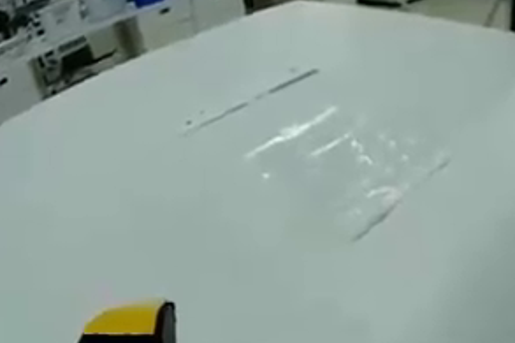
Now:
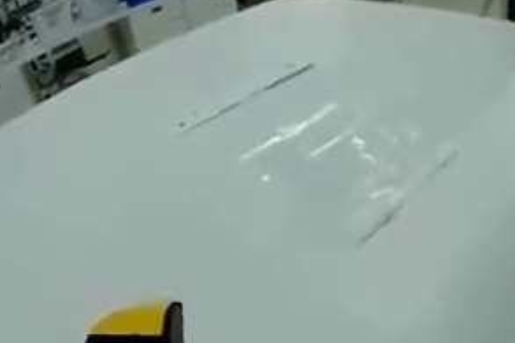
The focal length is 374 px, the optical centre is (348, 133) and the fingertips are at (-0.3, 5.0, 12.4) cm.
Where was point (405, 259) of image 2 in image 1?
[397, 256]
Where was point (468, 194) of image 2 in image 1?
[461, 197]
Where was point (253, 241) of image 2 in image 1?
[252, 236]
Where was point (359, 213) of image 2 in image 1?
[353, 212]
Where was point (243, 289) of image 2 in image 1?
[240, 280]
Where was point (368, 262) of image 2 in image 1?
[361, 258]
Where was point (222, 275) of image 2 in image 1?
[221, 267]
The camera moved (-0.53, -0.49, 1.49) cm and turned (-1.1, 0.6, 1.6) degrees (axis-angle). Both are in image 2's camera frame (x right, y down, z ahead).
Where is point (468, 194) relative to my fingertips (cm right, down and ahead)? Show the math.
In image 1: (461, 197)
Lens distortion: small
Corrected for the turn = (461, 197) rotated by (1.1, -0.6, -1.6) degrees = (458, 186)
Parallax in x = 458 - 468 = -10 px
Pixels from centre = 458 - 348 = 110 px
Depth = (focal length · move right - pixels from centre · move ahead) / parallax = (374 · (-0.53) - 110 · 1.49) / (-10) = (-198.22 - 163.9) / (-10) = -362.12 / (-10) = 36.2 cm
Right of the camera ≈ 12.2 cm
Down from the camera ≈ 6.1 cm
From the fingertips = (right, down, depth) - fingertips = (12.2, 6.1, 36.2) - (-0.3, 5.0, 12.4) = (12.5, 1.1, 23.8) cm
Would closing now pinch that exact spot? no
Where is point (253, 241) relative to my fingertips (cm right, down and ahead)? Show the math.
In image 1: (252, 236)
Lens distortion: small
Corrected for the turn = (252, 236) rotated by (1.1, -0.6, -1.6) degrees = (251, 231)
Parallax in y = 231 - 241 = -10 px
Pixels from centre = 231 - 133 = 98 px
Depth = (focal length · move down - pixels from centre · move ahead) / parallax = (374 · (-0.49) - 98 · 1.49) / (-10) = (-183.26 - 146.02) / (-10) = -329.28 / (-10) = 32.9 cm
Right of the camera ≈ -8.8 cm
Down from the camera ≈ 10.0 cm
From the fingertips = (right, down, depth) - fingertips = (-8.8, 10.0, 32.9) - (-0.3, 5.0, 12.4) = (-8.5, 5.0, 20.5) cm
Would closing now pinch that exact spot? no
